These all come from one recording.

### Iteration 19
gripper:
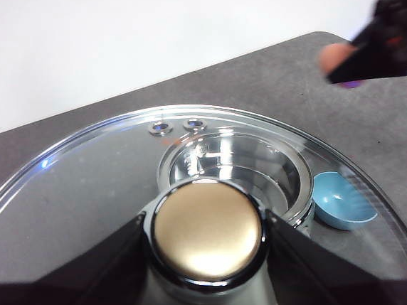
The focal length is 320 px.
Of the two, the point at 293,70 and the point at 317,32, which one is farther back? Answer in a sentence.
Comparing the point at 293,70 with the point at 317,32, the object at greater depth is the point at 317,32.

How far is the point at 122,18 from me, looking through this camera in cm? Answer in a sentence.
The estimated depth of the point at 122,18 from the camera is 80.2 cm.

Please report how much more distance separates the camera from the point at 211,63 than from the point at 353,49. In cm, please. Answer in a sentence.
In this image, the point at 211,63 is behind the point at 353,49 by roughly 69.1 cm.


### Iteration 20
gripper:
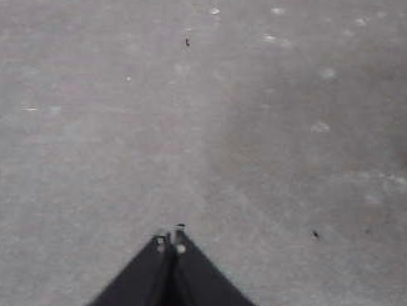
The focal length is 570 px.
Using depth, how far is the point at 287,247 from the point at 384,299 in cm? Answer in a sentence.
Taking depth into account, the point at 287,247 and the point at 384,299 are 5.2 cm apart.

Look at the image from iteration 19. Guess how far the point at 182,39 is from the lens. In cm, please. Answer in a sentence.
Looking through the camera, the point at 182,39 is about 92.5 cm away.

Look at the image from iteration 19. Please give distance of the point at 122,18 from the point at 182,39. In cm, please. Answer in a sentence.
distance from the point at 122,18 to the point at 182,39 is roughly 18.6 cm

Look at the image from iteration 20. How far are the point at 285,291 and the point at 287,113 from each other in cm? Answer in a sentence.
Taking depth into account, the point at 285,291 and the point at 287,113 are 16.8 cm apart.

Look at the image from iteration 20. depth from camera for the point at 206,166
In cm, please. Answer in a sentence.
Relative to the camera, the point at 206,166 sits at a depth of 36.0 cm.

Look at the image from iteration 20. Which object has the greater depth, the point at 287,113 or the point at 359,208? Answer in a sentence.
Of the two, the point at 287,113 and the point at 359,208, the farther is the point at 287,113.

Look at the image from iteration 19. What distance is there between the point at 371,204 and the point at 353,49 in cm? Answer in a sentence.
A straight line from the point at 371,204 to the point at 353,49 would be 22.5 cm long.

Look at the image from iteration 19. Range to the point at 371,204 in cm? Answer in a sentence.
The picture puts the point at 371,204 at a depth of 17.5 cm.

